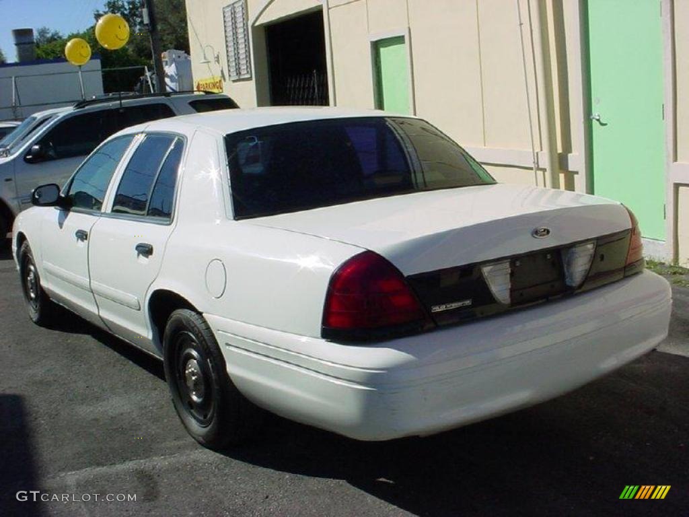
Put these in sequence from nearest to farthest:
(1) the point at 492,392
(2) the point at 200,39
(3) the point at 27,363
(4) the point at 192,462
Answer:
(1) the point at 492,392 < (4) the point at 192,462 < (3) the point at 27,363 < (2) the point at 200,39

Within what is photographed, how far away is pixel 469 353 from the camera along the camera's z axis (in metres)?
3.28

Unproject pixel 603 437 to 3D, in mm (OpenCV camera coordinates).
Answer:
(1216, 843, 4098)

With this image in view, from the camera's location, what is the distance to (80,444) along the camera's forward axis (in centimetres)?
446

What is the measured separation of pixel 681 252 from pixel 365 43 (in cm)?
583

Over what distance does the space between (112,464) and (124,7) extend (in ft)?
230

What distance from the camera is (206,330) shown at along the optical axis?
3977 millimetres

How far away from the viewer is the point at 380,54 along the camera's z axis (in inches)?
448

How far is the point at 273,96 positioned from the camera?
15758 millimetres

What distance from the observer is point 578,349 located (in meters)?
3.57

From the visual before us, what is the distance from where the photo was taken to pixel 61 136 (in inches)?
442

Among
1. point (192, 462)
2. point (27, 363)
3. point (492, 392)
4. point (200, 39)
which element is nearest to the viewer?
point (492, 392)

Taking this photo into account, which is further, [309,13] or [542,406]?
[309,13]

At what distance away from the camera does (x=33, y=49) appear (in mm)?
39781

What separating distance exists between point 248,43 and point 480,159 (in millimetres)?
7302

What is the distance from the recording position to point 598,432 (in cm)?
416

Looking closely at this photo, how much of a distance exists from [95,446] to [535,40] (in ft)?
18.8

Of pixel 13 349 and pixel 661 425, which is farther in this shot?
pixel 13 349

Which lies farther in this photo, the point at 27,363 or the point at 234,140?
the point at 27,363

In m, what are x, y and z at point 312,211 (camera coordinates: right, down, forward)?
(-0.15, -0.22, 4.07)

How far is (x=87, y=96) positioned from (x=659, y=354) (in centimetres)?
3011

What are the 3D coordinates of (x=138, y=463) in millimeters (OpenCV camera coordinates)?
(-988, 984, 4188)

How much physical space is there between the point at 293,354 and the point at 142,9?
16.3 meters
